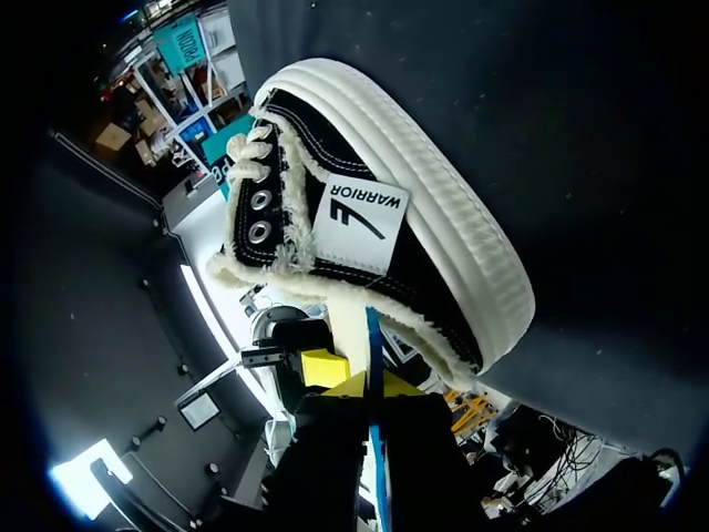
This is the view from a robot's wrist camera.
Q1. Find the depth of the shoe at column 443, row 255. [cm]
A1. 8.5 centimetres from the camera.

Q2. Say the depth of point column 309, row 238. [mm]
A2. Close to 89 millimetres.

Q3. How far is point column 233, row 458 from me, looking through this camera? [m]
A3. I'd say 2.002 metres.

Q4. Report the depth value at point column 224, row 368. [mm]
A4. Roughly 1205 millimetres.

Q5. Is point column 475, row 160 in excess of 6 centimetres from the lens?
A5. yes

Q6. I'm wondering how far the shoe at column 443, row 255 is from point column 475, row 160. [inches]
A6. About 1.6 inches apart.

